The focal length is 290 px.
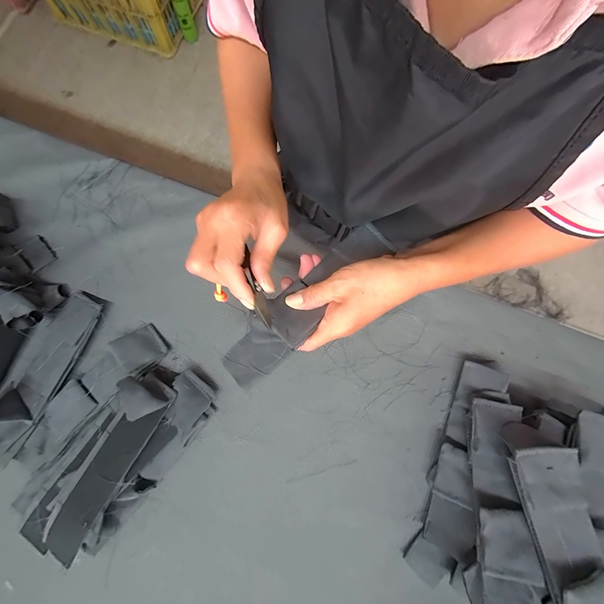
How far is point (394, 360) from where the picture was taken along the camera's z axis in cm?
35.2

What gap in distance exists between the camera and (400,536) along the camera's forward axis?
1.041 ft

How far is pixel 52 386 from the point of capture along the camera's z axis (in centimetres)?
33.0

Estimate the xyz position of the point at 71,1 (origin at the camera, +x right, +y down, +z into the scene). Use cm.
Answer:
(-101.1, -131.8, 125.1)

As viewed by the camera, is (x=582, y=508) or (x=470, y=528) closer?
(x=582, y=508)

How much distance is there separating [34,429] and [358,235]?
1.383 ft

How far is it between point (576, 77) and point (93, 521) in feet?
1.599

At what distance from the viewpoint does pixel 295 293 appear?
259mm

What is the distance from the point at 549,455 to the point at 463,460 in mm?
78

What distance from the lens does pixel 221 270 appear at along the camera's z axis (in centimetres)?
20.9

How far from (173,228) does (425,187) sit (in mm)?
315

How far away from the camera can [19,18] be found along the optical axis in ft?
4.373

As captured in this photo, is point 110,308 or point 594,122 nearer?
point 594,122

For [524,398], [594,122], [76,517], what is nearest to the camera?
[594,122]

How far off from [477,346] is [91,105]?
183.2 centimetres

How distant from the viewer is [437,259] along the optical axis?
0.222 metres

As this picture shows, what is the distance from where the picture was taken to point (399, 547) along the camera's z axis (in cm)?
31.5

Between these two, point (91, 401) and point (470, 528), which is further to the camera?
point (91, 401)

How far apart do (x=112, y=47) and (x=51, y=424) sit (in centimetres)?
185.7

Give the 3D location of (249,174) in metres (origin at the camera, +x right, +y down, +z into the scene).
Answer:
(-0.046, -0.112, 0.251)

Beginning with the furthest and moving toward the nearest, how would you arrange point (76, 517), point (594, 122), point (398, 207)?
point (76, 517), point (398, 207), point (594, 122)

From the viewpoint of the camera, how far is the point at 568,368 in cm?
35.4

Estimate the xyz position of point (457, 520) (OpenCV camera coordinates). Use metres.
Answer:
(0.162, 0.227, 0.297)
